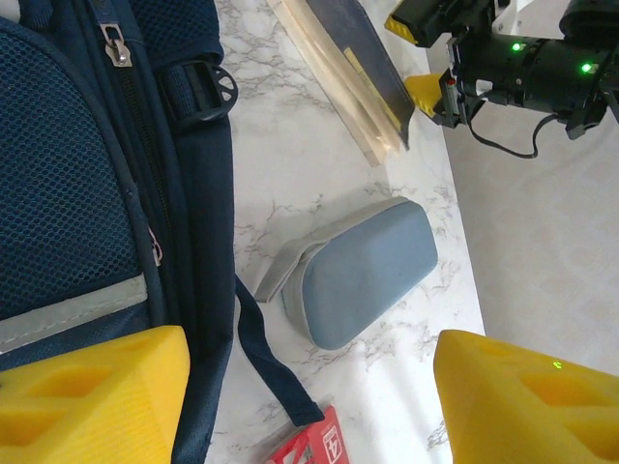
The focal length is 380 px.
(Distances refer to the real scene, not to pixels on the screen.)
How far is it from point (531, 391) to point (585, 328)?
524mm

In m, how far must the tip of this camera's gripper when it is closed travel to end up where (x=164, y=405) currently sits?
0.04

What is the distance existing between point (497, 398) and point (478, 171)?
0.54 metres

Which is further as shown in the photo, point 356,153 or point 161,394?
point 356,153

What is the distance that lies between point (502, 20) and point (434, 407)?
0.39 metres

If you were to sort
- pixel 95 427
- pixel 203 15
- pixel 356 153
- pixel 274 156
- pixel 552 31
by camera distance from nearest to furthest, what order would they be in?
pixel 95 427 → pixel 203 15 → pixel 274 156 → pixel 356 153 → pixel 552 31

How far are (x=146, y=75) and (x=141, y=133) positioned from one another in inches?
1.07

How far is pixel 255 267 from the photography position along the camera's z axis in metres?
0.27

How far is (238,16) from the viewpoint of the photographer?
0.966 ft

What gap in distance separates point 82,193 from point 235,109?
0.548 feet

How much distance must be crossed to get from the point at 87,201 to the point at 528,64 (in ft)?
1.10

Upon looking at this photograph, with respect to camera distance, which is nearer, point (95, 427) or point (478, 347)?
point (95, 427)

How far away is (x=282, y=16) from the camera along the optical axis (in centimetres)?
33.0

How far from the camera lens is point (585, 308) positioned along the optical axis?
472 millimetres

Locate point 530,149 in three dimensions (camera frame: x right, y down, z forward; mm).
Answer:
(294, -107, 496)

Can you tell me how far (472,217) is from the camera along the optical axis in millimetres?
557

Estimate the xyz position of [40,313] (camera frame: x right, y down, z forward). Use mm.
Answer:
(-84, 26, 117)

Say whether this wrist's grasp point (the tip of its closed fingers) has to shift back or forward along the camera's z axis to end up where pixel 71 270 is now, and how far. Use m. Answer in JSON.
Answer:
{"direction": "forward", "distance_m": 0.031}

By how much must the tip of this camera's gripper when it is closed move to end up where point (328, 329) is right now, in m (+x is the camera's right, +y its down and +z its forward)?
(0.013, 0.041, 0.174)

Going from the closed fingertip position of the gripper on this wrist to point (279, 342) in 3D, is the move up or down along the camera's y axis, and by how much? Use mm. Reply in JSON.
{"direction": "down", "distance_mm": 50}

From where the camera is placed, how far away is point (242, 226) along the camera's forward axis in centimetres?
26.5

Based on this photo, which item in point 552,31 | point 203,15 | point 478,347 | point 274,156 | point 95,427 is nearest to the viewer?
point 95,427

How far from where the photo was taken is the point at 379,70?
40.7cm

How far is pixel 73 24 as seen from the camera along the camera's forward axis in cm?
15.3

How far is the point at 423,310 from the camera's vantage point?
40.7cm

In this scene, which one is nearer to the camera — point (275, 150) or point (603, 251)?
point (275, 150)

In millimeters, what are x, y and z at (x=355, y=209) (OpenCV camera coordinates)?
(44, -20, 356)
